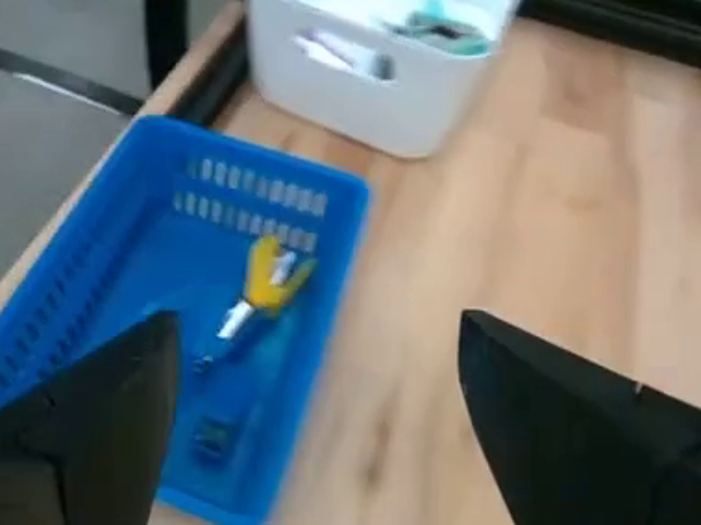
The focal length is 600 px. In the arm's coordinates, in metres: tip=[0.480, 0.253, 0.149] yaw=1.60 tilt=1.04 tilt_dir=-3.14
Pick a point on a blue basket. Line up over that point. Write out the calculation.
Blue basket: pixel (117, 293)
Going straight down, the gripper lands at: (286, 493)
Offset right in the image ~ -0.074 m
Offset up in the image ~ 0.100 m
Image right, in the arm's axes = (cos(yaw), sin(yaw)) = (cos(1.60), sin(1.60)) = (-0.029, 1.000)
Image up, in the arm's axes = (-sin(yaw), cos(yaw)) = (-1.000, -0.029)
Move = offset right * image right + offset up * image up = -0.074 * (-0.029, 1.000) + 0.100 * (-1.000, -0.029) = (-0.098, -0.077) m
Goal = tip + move = (0.480, 0.253) + (-0.098, -0.077) = (0.382, 0.176) m
Length of the move = sqrt((-0.098)**2 + (-0.077)**2) = 0.125 m
Lined up before moving (within 0.02 m)? 0.125 >= 0.02, so no
